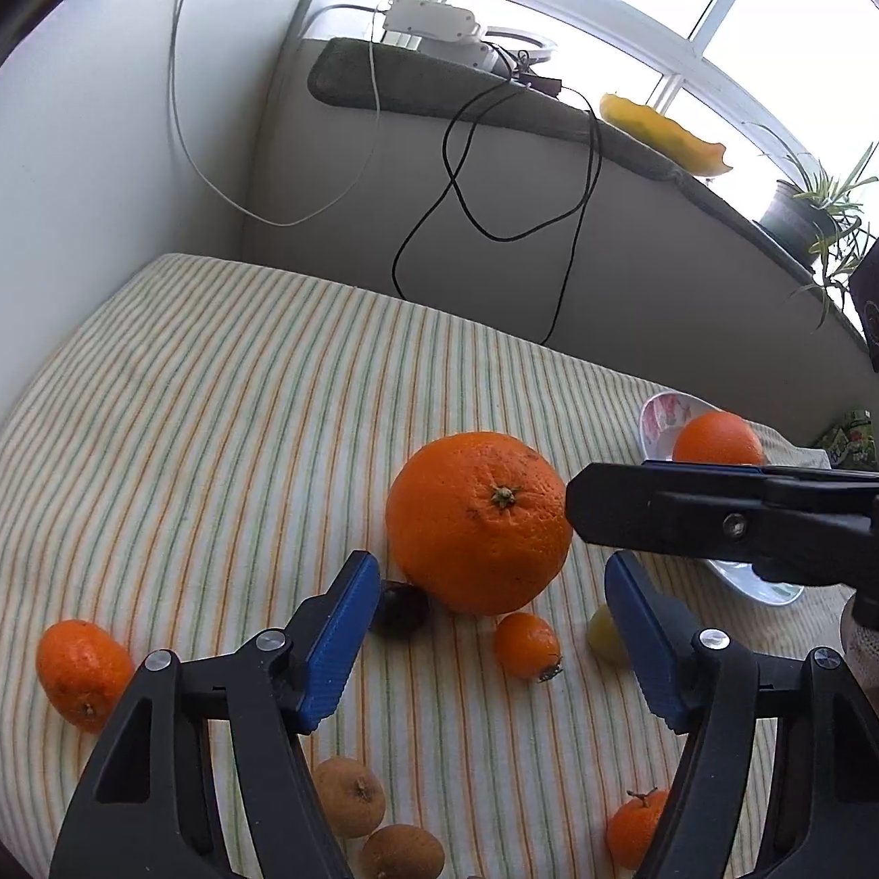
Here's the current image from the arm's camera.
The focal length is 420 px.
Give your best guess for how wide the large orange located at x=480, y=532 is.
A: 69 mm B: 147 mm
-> A
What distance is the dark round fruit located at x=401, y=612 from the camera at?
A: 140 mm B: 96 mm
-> A
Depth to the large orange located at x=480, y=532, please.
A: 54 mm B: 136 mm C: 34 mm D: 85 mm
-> B
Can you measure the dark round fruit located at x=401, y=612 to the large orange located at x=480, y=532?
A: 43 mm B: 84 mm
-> A
